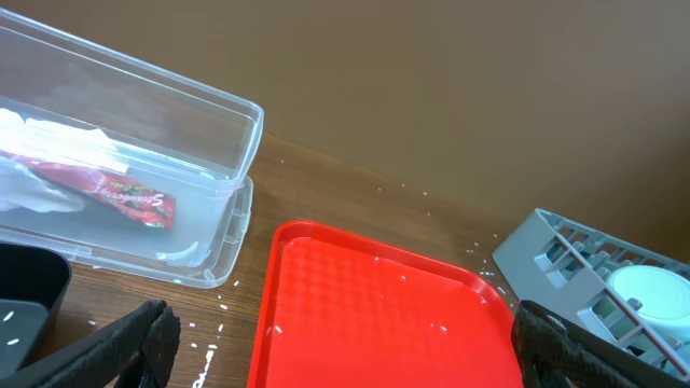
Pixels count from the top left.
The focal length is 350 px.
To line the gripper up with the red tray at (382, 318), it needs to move 3.7 cm to the right.
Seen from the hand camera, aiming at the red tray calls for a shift down.
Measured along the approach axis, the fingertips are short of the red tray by 18.7 cm.
